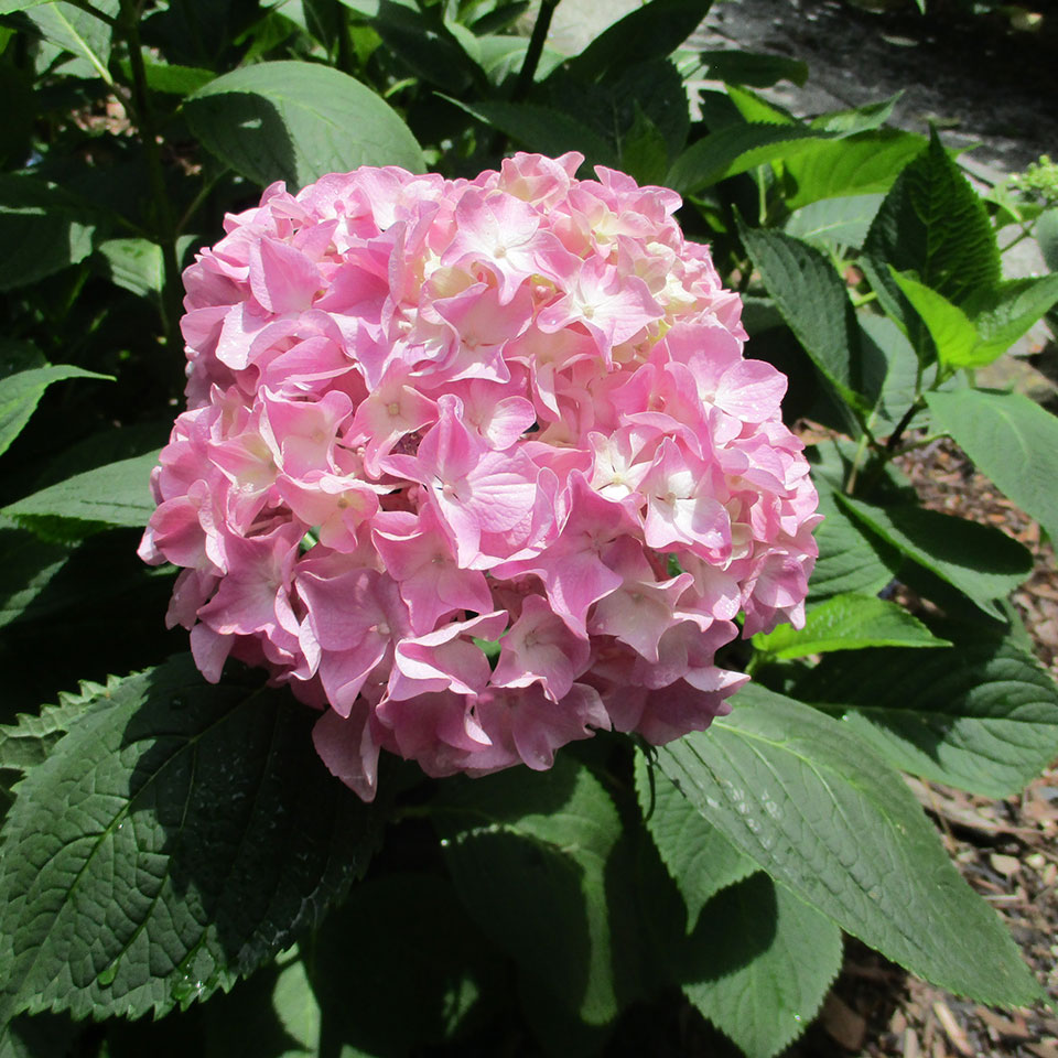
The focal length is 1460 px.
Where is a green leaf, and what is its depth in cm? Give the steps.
Pixel: (846, 841)
Endpoints: (714, 725), (1035, 1000)
Size in pixels = sqrt((1035 - 714)^2 + (1000 - 725)^2) = 423 px
Actual size: about 10.5 cm
Depth = focal length * actual size / size in pixels = 1460 * 10.5 / 423 = 36.2 cm
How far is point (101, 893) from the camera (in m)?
0.321
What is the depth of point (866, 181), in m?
0.500
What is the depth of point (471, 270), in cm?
31.6
